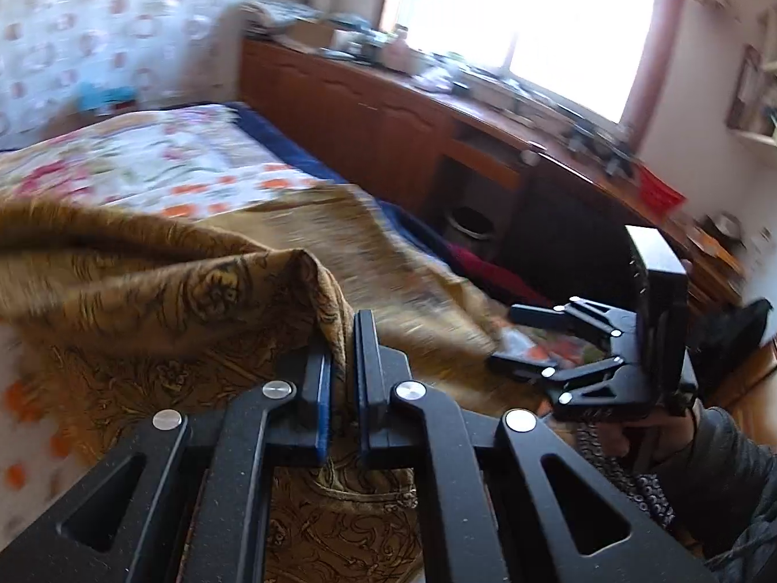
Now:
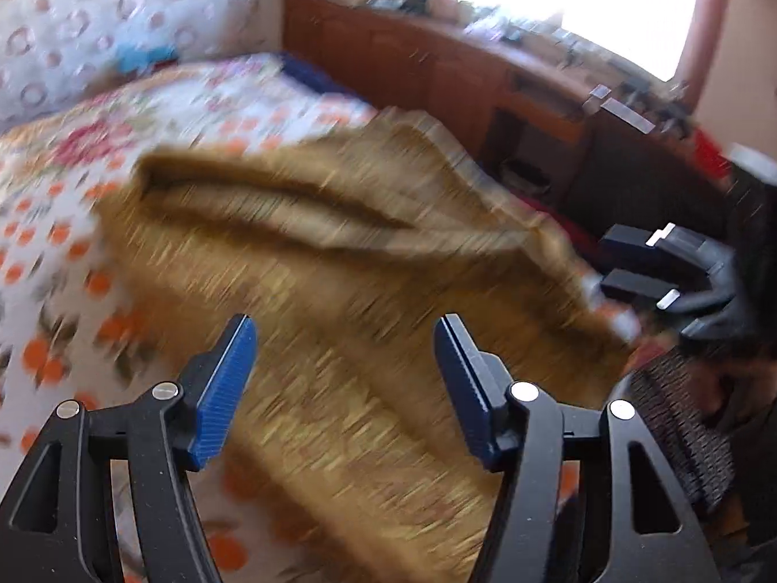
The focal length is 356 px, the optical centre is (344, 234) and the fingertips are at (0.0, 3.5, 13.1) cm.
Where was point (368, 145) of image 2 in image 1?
[305, 212]
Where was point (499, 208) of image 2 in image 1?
[423, 270]
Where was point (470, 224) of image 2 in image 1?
[394, 286]
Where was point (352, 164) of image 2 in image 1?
[288, 232]
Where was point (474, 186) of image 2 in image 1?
[400, 251]
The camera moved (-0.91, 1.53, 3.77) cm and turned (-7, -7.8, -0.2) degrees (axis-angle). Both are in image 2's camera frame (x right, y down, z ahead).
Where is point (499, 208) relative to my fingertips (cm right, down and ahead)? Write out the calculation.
Match in image 1: (423, 270)
Lens distortion: too large to triangulate
Depth ≈ 25.7 cm
Right of the camera ≈ 12.0 cm
Down from the camera ≈ -2.1 cm
Offset = (right, down, depth) - fingertips = (12.0, -2.1, 25.7) - (0.0, 3.5, 13.1) = (12.0, -5.6, 12.6) cm
Between the fingers? no
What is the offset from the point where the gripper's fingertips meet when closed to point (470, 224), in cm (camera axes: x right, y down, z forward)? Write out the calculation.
Match in image 1: (394, 286)
Lens distortion: too large to triangulate
Depth ≈ 25.1 cm
Right of the camera ≈ 9.2 cm
Down from the camera ≈ -0.8 cm
Offset = (right, down, depth) - fingertips = (9.2, -0.8, 25.1) - (0.0, 3.5, 13.1) = (9.2, -4.3, 12.0) cm
Between the fingers? no
